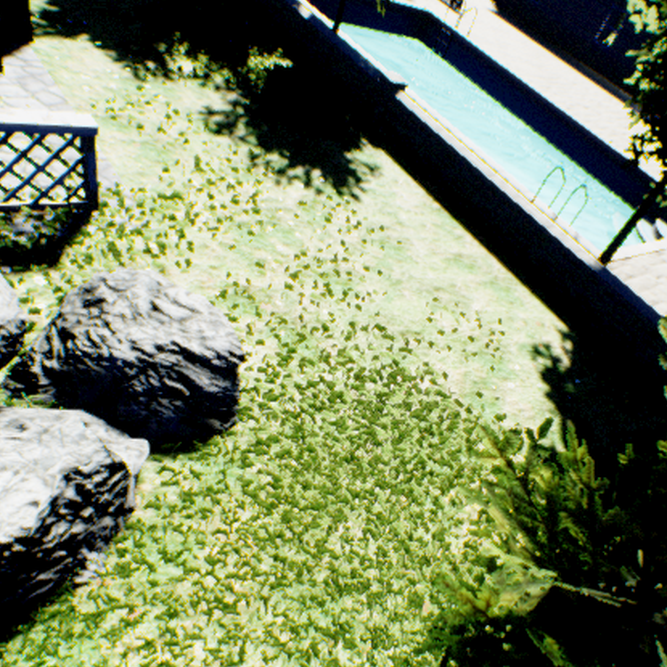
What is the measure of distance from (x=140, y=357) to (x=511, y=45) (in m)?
25.0

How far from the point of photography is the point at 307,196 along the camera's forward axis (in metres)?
8.66

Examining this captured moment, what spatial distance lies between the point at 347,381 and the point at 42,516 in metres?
3.27

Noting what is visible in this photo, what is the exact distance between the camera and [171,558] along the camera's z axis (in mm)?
3858

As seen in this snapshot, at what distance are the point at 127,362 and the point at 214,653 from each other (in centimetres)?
240

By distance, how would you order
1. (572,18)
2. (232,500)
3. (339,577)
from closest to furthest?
(339,577) < (232,500) < (572,18)

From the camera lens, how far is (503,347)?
7264mm

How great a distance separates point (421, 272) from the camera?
807cm

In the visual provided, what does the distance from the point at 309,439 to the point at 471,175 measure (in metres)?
6.90

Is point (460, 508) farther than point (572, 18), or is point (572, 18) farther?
point (572, 18)

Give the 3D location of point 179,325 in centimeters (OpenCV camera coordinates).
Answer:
(-139, -4, 492)

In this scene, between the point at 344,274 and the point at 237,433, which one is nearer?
the point at 237,433

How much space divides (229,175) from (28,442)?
554 cm

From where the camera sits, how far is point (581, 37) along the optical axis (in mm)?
27119

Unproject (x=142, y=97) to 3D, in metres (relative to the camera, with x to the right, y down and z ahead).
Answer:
(-3.03, -3.73, 9.30)

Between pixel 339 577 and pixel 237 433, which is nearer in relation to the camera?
pixel 339 577

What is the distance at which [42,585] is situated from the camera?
3.41 meters

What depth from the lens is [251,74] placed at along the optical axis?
11498 mm

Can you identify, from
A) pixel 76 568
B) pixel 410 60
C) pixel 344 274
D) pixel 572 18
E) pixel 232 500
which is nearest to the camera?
pixel 76 568

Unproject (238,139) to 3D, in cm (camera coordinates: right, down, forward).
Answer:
(-152, -317, 934)

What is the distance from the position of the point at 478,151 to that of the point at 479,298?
19.6 ft

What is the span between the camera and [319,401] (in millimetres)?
5508

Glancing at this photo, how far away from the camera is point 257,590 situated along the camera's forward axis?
380 cm
